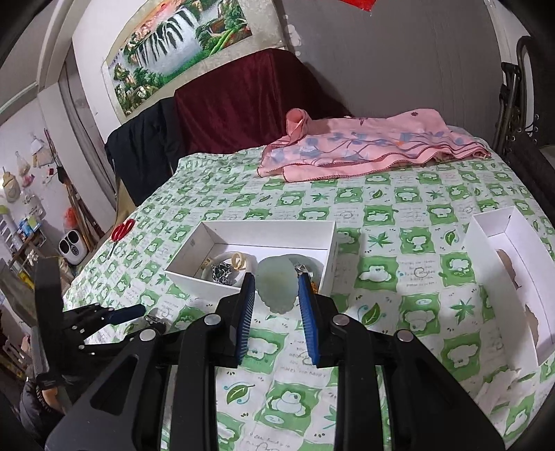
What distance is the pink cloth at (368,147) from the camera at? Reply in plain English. Roughly 0.372m from the viewpoint.
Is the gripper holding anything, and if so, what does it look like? A smooth, rounded, pale green object
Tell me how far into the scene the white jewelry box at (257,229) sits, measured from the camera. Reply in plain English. Approximately 0.262m.
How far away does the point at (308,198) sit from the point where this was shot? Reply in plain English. Around 0.335m.
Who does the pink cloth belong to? I can't tell from the photo who owns the pink cloth.
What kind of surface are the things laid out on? A green-and-white patterned cloth
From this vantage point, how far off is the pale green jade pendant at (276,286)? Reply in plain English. 0.126m, roughly.
